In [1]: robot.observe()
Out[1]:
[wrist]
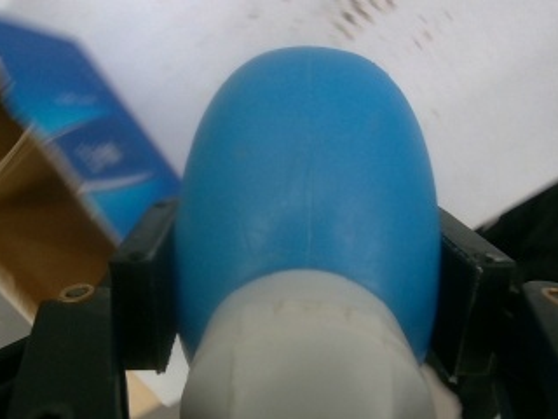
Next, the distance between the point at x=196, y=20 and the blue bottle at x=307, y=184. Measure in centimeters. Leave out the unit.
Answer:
33.4
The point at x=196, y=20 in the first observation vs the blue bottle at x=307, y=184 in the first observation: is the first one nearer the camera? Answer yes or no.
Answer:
No.
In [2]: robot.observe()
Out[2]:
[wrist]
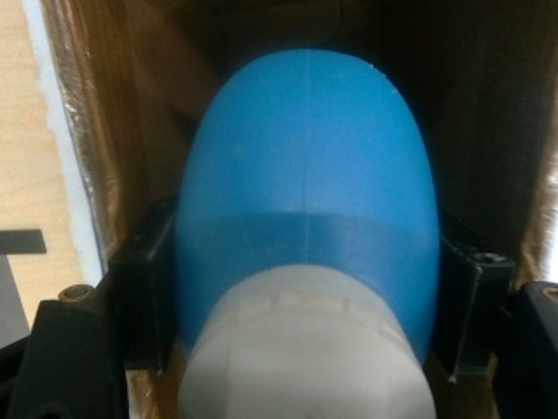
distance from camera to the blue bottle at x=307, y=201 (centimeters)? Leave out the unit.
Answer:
7.2
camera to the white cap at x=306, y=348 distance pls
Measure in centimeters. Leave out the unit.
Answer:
5.4
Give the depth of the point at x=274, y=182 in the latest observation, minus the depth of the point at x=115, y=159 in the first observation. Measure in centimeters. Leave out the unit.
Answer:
-22.2
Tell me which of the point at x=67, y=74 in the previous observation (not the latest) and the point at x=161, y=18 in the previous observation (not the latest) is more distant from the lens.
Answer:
point at x=161, y=18 in the previous observation (not the latest)
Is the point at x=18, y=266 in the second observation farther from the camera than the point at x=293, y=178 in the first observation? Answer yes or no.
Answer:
Yes.
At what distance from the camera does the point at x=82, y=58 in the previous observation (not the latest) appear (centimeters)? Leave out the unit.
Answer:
34.5
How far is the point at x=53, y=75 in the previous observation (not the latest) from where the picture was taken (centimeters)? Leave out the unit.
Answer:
28.1
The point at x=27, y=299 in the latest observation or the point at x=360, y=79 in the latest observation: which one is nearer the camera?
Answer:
point at x=360, y=79 in the latest observation
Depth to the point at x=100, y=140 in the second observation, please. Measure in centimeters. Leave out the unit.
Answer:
8.3
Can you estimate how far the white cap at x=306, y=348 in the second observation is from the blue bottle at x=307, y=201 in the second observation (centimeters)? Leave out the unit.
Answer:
2.8
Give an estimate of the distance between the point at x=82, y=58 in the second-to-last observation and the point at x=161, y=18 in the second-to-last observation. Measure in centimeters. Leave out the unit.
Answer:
8.4
